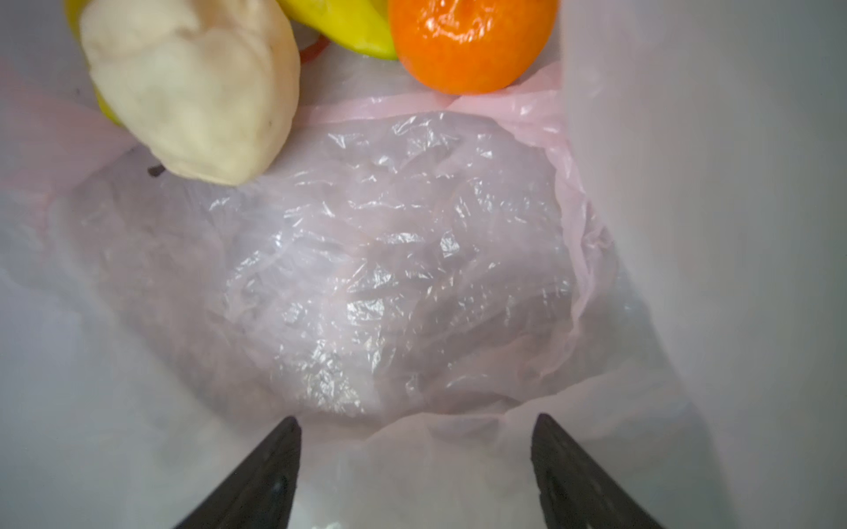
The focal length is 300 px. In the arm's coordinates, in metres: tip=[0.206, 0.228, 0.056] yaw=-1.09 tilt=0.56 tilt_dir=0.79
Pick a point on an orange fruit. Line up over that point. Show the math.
Orange fruit: at (469, 45)
Spot straight below the gripper: (435, 387)
Gap right in the image ≈ 0.016 m
Gap up in the image ≈ 0.120 m
Image right, in the arm's axes = (cos(yaw), sin(yaw)) = (cos(-1.09), sin(-1.09)) = (0.462, -0.887)
Image up, in the arm's axes = (-sin(yaw), cos(yaw)) = (0.887, 0.462)
Move = gap right × image right + gap up × image up = 0.016 × (0.462, -0.887) + 0.120 × (0.887, 0.462) = (0.114, 0.041) m
Goal = tip + move = (0.206, 0.228) + (0.114, 0.041) = (0.320, 0.269) m
Length of the move = √(0.114² + 0.041²) = 0.121 m
Lined up before moving (within 0.02 m)? 0.121 ≥ 0.02, so no
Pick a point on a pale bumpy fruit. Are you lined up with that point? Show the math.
Pale bumpy fruit: at (195, 67)
Spot straight below the gripper: (435, 387)
Gap right in the image ≈ -0.071 m
Gap up in the image ≈ 0.108 m
Image right, in the arm's axes = (cos(yaw), sin(yaw)) = (cos(-1.09), sin(-1.09)) = (0.462, -0.887)
Image up, in the arm's axes = (-sin(yaw), cos(yaw)) = (0.887, 0.462)
Move = gap right × image right + gap up × image up = -0.071 × (0.462, -0.887) + 0.108 × (0.887, 0.462) = (0.063, 0.113) m
Goal = tip + move = (0.206, 0.228) + (0.063, 0.113) = (0.269, 0.341) m
Length of the move = √(0.063² + 0.113²) = 0.129 m
Lined up (within 0.02 m)? 0.129 ≥ 0.02, so no
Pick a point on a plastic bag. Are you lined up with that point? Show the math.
Plastic bag: at (395, 292)
Spot straight below the gripper: (435, 387)
Gap right in the image ≈ -0.018 m
Gap up in the image ≈ 0.040 m
Image right, in the arm's axes = (cos(yaw), sin(yaw)) = (cos(-1.09), sin(-1.09)) = (0.462, -0.887)
Image up, in the arm's axes = (-sin(yaw), cos(yaw)) = (0.887, 0.462)
Move = gap right × image right + gap up × image up = -0.018 × (0.462, -0.887) + 0.040 × (0.887, 0.462) = (0.027, 0.034) m
Goal = tip + move = (0.206, 0.228) + (0.027, 0.034) = (0.233, 0.262) m
Length of the move = √(0.027² + 0.034²) = 0.043 m
Lined up (within 0.02 m)? 0.043 ≥ 0.02, so no
